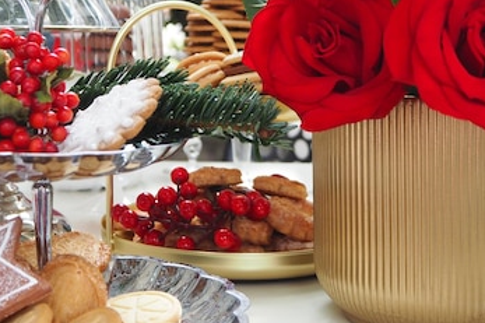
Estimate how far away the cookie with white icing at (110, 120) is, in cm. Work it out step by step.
Endpoints: (60, 152), (158, 81)
Physical size ≈ 7.5 cm
Size in the image = √((158 − 60)² + (152 − 81)²) = 121 px
Focal length ≈ 740 px
Distance = focal length × physical size / size in the image = 740 × 7.5 / 121 = 45.9 cm
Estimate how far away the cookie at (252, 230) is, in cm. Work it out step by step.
Endpoints: (232, 226), (273, 234)
Physical size ≈ 3.5 cm
Size in the image = √((273 − 232)² + (234 − 226)²) = 42 px
Distance = focal length × physical size / size in the image = 740 × 3.5 / 42 = 61.7 cm
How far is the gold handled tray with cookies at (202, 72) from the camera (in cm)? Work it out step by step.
Endpoints: (207, 10), (209, 271)
Physical size ≈ 21.1 cm
Size in the image = √((209 − 207)² + (271 − 10)²) = 261 px
Distance = focal length × physical size / size in the image = 740 × 21.1 / 261 = 59.8 cm
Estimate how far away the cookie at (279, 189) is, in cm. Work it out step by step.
Endpoints: (252, 181), (307, 191)
Physical size ≈ 5.2 cm
Size in the image = √((307 − 252)² + (191 − 181)²) = 56 px
Distance = focal length × physical size / size in the image = 740 × 5.2 / 56 = 68.7 cm
